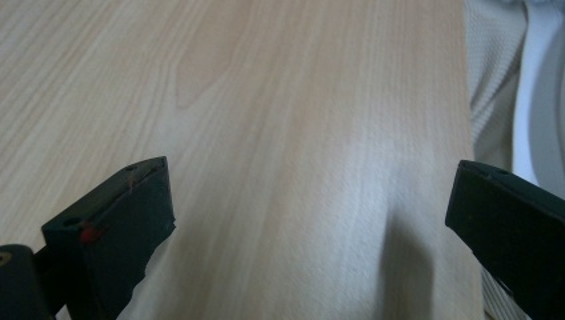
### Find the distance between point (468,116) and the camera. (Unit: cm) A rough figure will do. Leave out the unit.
13

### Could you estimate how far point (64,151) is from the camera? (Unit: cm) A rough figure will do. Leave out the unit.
11

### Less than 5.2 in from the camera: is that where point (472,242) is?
Yep.

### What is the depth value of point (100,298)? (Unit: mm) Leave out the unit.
60

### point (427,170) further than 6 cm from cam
Yep.

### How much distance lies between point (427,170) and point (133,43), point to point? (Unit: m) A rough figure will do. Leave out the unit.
0.15

